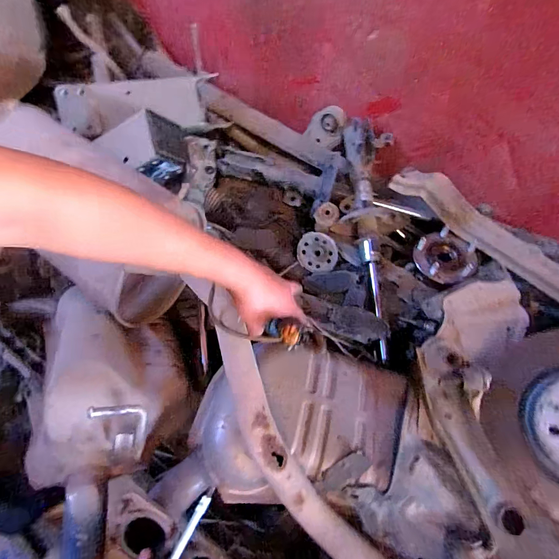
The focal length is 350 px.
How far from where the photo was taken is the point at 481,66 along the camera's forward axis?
2.160 feet

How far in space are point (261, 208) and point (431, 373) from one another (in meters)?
0.548

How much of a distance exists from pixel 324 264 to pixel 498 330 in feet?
1.256

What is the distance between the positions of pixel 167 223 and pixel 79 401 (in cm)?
37.5

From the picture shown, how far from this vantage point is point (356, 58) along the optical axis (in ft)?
2.578

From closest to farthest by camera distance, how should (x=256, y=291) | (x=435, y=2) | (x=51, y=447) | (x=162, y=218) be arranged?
(x=162, y=218)
(x=256, y=291)
(x=51, y=447)
(x=435, y=2)

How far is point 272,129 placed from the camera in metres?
0.988

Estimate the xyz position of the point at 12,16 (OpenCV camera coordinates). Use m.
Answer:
(-0.917, -0.903, 1.209)

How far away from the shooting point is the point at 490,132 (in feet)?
2.334

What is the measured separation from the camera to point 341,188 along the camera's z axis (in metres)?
0.874

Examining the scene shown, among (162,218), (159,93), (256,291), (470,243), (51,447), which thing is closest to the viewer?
(162,218)

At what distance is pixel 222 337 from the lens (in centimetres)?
50.2

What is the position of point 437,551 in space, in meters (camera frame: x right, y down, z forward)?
(0.238, 0.409, 0.530)

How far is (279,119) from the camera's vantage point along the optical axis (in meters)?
0.990

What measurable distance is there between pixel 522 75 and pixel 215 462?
32.77 inches

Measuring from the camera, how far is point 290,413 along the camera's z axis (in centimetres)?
53.2

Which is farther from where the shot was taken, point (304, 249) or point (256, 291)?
point (304, 249)

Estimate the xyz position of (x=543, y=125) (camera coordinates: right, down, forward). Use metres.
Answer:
(0.496, -0.289, 0.662)

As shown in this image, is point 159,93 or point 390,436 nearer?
point 390,436

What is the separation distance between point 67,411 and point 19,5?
1.429m

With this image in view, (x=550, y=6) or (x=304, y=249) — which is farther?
(x=304, y=249)

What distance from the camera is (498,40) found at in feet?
2.035

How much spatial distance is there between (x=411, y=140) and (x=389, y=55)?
0.183 meters
